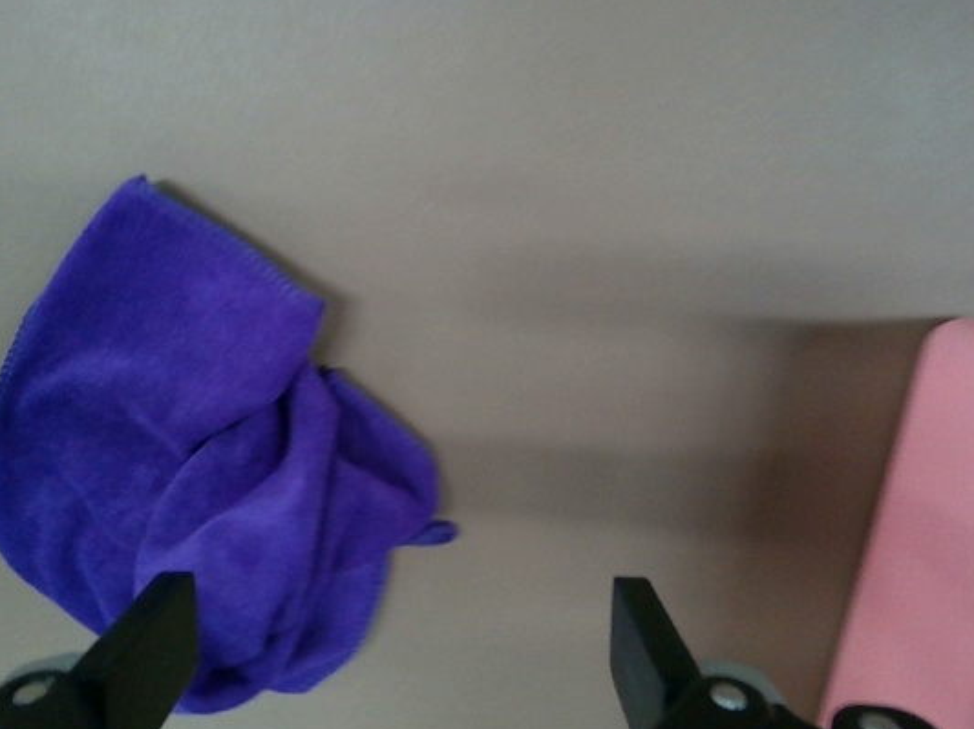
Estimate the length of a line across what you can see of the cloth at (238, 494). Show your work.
True size ~ 19.2 cm
Edges: (26, 318), (373, 607)
Size in pixels = sqrt((373 - 26)**2 + (607 - 318)**2) = 452 px
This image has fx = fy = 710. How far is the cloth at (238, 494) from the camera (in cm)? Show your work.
Distance from the camera = focal length * true size / size in pixels = 710 * 19.2 / 452 = 30.2 cm
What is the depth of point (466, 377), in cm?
29.4
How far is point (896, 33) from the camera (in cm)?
25.4
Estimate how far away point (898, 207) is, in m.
0.269
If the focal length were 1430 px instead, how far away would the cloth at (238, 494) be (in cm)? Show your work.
Distance from the camera = focal length * true size / size in pixels = 1430 * 19.2 / 452 = 60.7 cm
